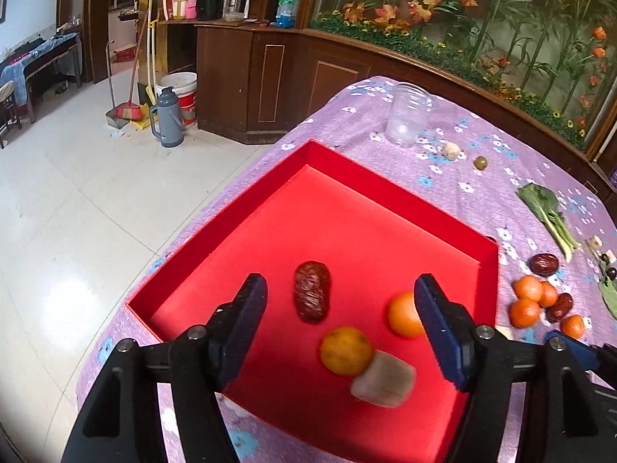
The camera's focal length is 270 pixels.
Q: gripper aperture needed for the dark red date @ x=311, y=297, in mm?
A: 25 mm
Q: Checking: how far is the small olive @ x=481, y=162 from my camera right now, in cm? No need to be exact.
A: Approximately 42 cm.
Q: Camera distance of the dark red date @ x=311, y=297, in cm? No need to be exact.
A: I'd say 17 cm.
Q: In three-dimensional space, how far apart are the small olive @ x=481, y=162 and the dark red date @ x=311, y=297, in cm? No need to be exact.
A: It comes to 39 cm.
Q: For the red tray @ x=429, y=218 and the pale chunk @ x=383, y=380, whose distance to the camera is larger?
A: Farther: the red tray
